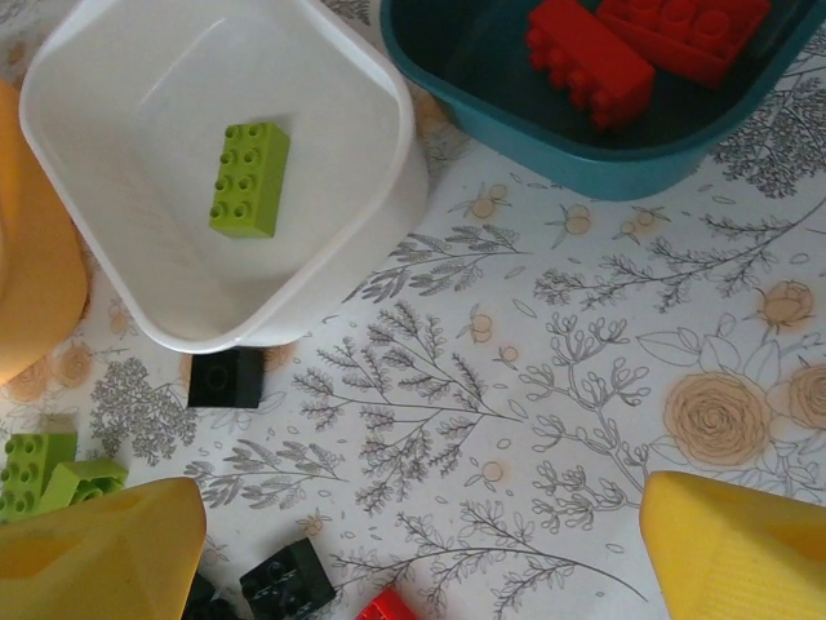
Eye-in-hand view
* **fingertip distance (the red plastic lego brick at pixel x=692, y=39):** 232 mm
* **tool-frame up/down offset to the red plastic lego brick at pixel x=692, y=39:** up 87 mm
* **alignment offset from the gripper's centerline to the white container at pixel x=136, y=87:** left 189 mm, up 65 mm
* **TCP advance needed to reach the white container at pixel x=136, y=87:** 301 mm
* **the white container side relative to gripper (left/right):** left
